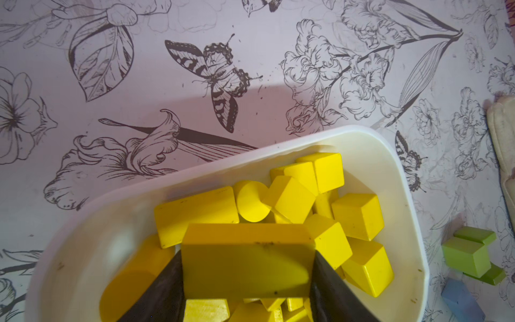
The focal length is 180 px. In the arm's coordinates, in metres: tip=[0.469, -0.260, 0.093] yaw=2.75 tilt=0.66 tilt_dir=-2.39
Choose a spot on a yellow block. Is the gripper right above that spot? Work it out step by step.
Yellow block: at (245, 267)
Spot straight below the gripper: (249, 260)
Gap right in the image: about -0.007 m
Gap up in the image: about 0.004 m
Image right, in the arm's axes = (cos(yaw), sin(yaw)) = (cos(2.75), sin(2.75)) = (-0.924, 0.382)
Image up, in the arm's axes = (-sin(yaw), cos(yaw)) = (-0.382, -0.924)
Move = gap right * image right + gap up * image up = -0.007 * (-0.924, 0.382) + 0.004 * (-0.382, -0.924) = (0.005, -0.006) m
New position = tip + move = (0.469, -0.260) + (0.005, -0.006) = (0.474, -0.266) m
Distance to move = sqrt(0.005^2 + (-0.006)^2) = 0.008 m
Lined up (within 0.02 m)? 0.008 < 0.02, so yes
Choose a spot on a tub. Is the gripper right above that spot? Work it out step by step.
Tub: at (376, 156)
Spot straight below the gripper: (249, 260)
Gap right in the image: about 0.118 m
Gap up in the image: about 0.058 m
Image right, in the arm's axes = (cos(yaw), sin(yaw)) = (cos(2.75), sin(2.75)) = (-0.924, 0.382)
Image up, in the arm's axes = (-sin(yaw), cos(yaw)) = (-0.382, -0.924)
Move = gap right * image right + gap up * image up = 0.118 * (-0.924, 0.382) + 0.058 * (-0.382, -0.924) = (-0.131, -0.009) m
New position = tip + move = (0.469, -0.260) + (-0.131, -0.009) = (0.338, -0.269) m
Distance to move = sqrt((-0.131)^2 + (-0.009)^2) = 0.131 m
Lined up (within 0.02 m)? 0.131 >= 0.02, so no
